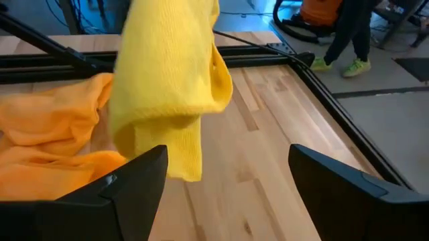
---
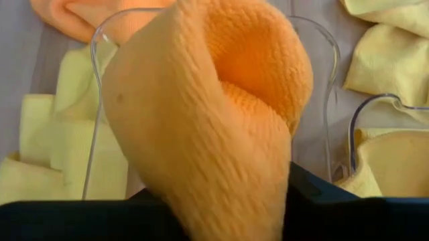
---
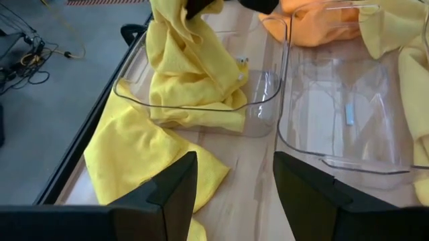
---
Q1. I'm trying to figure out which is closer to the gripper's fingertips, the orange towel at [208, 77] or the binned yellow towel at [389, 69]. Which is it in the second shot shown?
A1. the orange towel

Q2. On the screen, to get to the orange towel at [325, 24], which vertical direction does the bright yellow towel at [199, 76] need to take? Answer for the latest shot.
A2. up

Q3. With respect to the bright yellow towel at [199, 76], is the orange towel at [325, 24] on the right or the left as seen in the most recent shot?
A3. right

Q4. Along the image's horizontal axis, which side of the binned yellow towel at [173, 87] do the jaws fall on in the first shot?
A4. right

